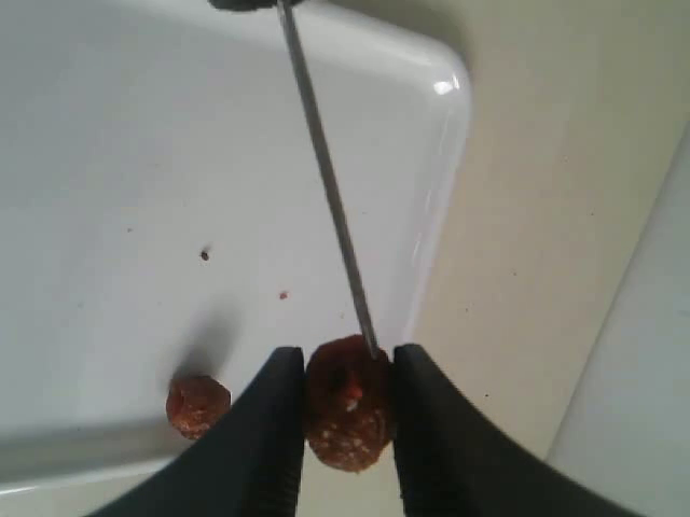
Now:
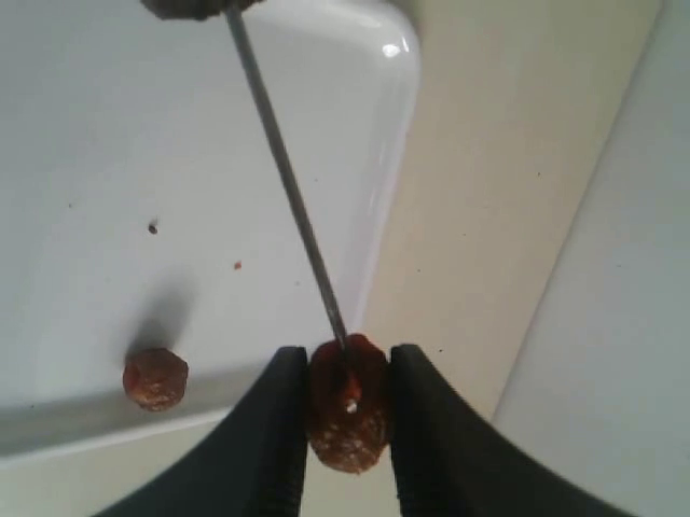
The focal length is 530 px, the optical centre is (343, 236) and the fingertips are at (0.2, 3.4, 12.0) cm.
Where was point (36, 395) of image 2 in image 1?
[80, 419]
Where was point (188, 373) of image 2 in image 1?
[230, 402]
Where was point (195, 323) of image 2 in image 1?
[240, 351]
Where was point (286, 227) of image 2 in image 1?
[332, 256]
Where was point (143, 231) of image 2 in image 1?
[195, 257]
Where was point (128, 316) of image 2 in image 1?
[176, 342]
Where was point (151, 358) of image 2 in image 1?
[195, 385]
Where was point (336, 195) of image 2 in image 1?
[384, 228]
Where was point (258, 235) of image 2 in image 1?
[306, 264]
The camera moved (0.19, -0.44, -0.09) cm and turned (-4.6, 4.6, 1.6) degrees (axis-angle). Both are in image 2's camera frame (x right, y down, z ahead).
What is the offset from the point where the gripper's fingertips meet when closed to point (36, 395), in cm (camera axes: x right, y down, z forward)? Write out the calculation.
Same point in image 1: (80, 419)
Lens distortion: small
Without the rotation = (80, 419) rotated by (4.6, -4.6, -1.6) degrees = (37, 387)
Disparity in y = 387 - 395 = -8 px, too small to triangulate
Estimated depth ≈ 20.5 cm
Right of the camera ≈ -11.7 cm
Down from the camera ≈ 6.1 cm
From the fingertips = (right, down, depth) - fingertips = (-11.7, 6.1, 20.5) - (0.2, 3.4, 12.0) = (-11.9, 2.7, 8.5) cm
Between the fingers? no
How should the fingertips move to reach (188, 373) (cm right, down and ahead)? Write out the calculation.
Same point in image 1: (230, 402)
Lens distortion: small
Without the rotation = (230, 402) rotated by (4.6, -4.6, -1.6) degrees = (192, 363)
Disparity in y = 363 - 373 = -10 px
Pixels from centre = 363 - 236 = 127 px
Depth = (focal length * move down - pixels from centre * move ahead) / disparity = (530 * (-0.44) - 127 * (-0.09)) / (-10) = (-233.2 - (-11.43)) / (-10) = -221.77 / (-10) = 22.2 cm
Right of the camera = (x - centre x) * depth / focal length = (188 - 343) * 22.2 / 530 = -6.5 cm
Down from the camera = (y - centre y) * depth / focal length = (373 - 236) * 22.2 / 530 = 5.7 cm
From the fingertips = (right, down, depth) - fingertips = (-6.5, 5.7, 22.2) - (0.2, 3.4, 12.0) = (-6.7, 2.3, 10.2) cm
Between the fingers? no
